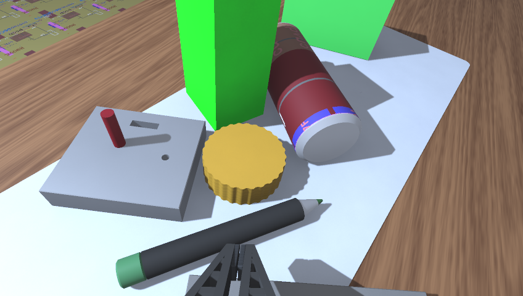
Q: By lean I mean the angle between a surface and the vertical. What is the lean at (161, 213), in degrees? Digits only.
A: 0
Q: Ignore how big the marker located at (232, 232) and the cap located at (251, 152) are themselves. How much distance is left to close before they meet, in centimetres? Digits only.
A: 1.0
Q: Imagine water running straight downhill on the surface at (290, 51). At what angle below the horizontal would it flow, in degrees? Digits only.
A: 17
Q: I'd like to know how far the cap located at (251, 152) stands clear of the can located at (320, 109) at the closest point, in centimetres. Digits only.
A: 0.8
